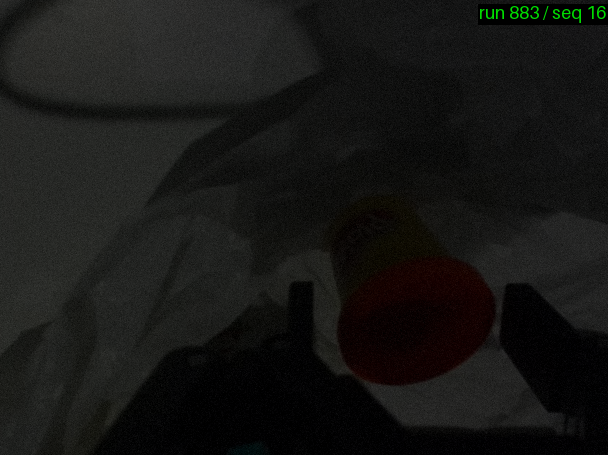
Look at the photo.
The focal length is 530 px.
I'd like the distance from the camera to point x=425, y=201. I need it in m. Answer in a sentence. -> That's 0.201 metres.
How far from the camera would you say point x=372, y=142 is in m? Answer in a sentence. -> It's roughly 0.183 metres from the lens.
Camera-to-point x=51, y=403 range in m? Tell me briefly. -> Maybe 0.166 metres.
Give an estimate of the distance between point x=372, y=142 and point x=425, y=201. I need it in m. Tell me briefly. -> Best guess: 0.035 metres.
